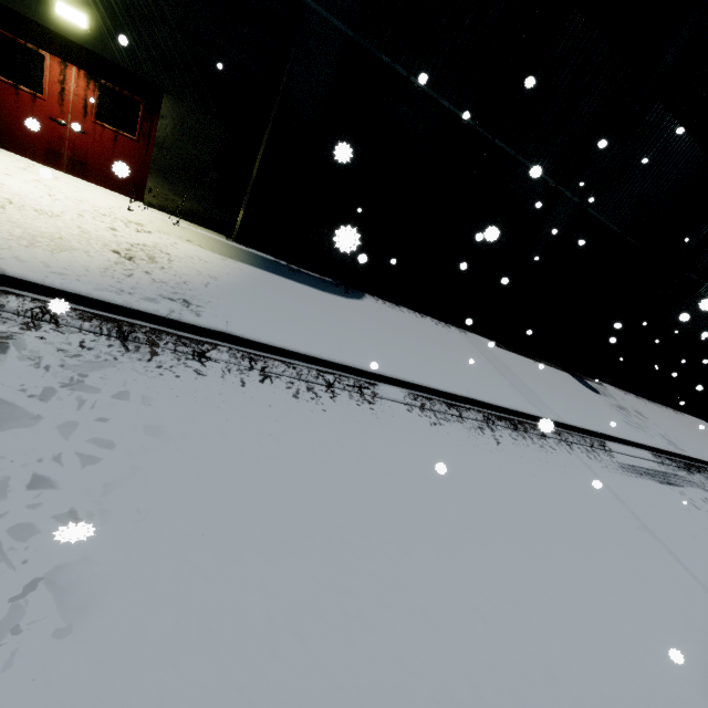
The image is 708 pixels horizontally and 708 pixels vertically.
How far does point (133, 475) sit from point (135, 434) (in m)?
0.48

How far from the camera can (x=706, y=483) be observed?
11.0 meters

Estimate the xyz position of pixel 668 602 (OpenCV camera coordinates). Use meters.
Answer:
(4.52, 3.57, 5.09)

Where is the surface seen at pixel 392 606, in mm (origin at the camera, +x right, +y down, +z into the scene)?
(340, 2252, 3154)

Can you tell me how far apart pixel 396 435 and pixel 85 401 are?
12.8 feet

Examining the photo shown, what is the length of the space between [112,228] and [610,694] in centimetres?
923

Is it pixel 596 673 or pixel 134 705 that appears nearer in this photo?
pixel 134 705

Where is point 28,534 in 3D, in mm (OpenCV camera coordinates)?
(-2227, 1236, 2420)

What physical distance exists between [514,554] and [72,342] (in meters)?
5.87

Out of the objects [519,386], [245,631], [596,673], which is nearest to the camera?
[245,631]

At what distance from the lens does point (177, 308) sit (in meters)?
5.06

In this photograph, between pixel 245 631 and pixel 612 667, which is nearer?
pixel 245 631

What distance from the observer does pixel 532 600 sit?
396 centimetres

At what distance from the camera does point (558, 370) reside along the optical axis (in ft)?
45.0

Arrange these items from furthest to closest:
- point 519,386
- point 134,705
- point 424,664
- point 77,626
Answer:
point 519,386, point 424,664, point 77,626, point 134,705

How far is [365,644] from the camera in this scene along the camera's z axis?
280cm

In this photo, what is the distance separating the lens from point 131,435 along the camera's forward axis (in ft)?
11.2

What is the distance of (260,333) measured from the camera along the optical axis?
18.1ft

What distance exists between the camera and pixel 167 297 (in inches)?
207

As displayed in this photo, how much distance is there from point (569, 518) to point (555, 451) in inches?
89.3

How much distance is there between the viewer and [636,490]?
7.98 metres

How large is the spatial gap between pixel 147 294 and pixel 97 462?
110 inches

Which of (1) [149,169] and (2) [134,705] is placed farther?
(1) [149,169]
